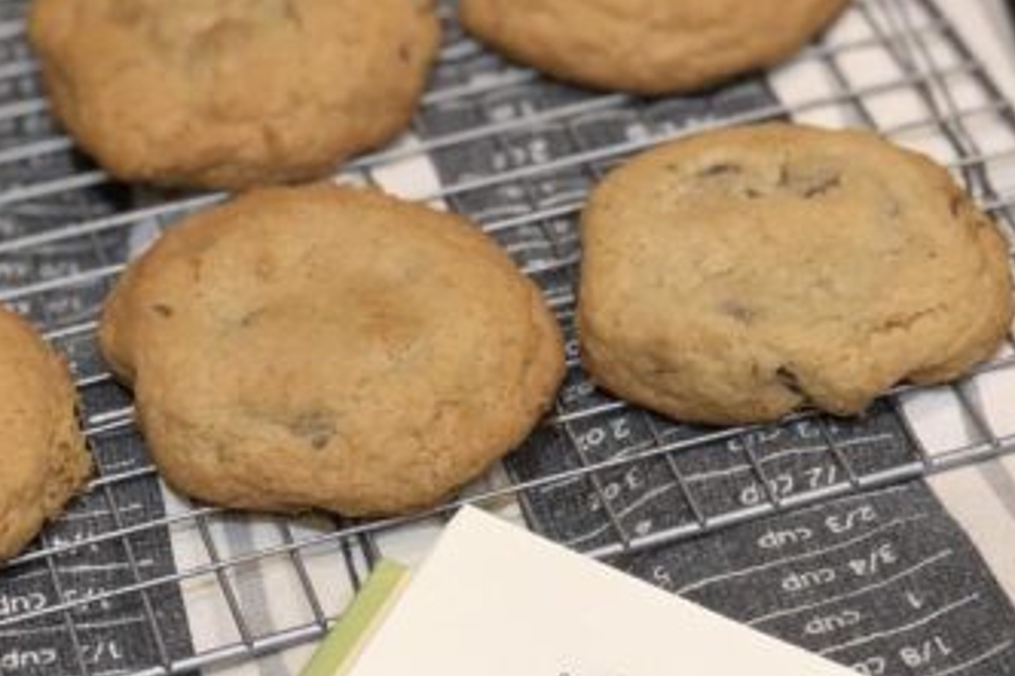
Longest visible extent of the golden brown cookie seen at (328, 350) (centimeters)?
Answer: 7.8 centimeters
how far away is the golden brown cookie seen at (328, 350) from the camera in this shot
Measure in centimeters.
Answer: 54.7 centimeters
